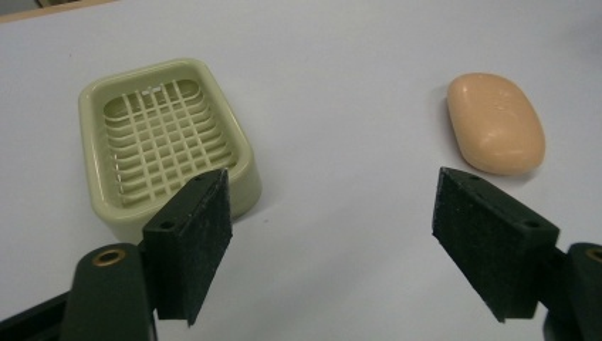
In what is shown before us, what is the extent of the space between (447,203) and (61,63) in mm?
329

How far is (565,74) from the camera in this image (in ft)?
0.890

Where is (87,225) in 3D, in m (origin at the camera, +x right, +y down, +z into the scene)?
(-0.124, 0.031, 0.177)

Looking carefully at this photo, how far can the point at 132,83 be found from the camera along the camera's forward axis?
21.3 cm

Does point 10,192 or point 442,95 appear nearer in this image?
point 10,192

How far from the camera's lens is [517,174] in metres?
0.195

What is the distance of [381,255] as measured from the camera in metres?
0.169

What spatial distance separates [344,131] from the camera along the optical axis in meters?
0.225

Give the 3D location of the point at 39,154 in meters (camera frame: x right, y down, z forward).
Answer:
(-0.179, -0.011, 0.208)

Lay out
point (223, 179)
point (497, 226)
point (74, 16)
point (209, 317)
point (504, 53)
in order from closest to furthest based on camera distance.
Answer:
point (497, 226), point (223, 179), point (209, 317), point (504, 53), point (74, 16)

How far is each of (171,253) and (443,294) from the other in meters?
0.143

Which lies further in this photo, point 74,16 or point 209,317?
point 74,16

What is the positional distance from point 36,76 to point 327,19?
271 millimetres

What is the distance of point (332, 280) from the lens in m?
0.160

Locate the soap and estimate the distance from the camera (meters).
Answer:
(494, 124), 0.198 meters

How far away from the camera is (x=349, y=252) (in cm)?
17.0

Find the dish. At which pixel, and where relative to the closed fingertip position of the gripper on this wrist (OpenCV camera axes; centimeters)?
[166, 147], offset (-9.3, -2.2, 7.8)

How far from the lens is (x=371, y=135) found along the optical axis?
0.732 feet

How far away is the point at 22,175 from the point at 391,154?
243 millimetres
